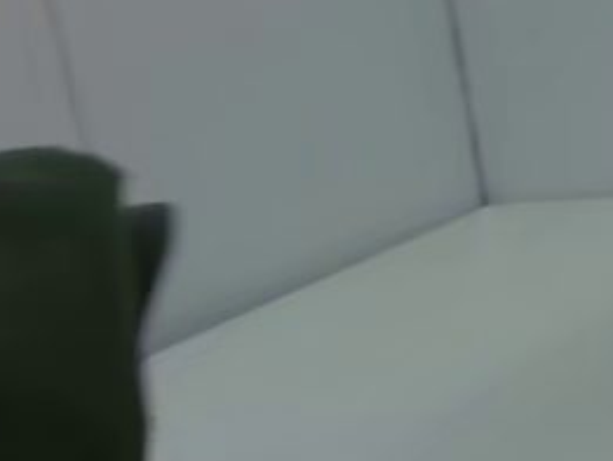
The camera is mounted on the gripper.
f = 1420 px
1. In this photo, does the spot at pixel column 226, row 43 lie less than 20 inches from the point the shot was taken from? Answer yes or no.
No
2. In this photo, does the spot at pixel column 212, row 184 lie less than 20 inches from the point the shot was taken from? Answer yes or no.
No
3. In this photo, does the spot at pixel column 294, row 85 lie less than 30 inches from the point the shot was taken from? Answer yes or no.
No
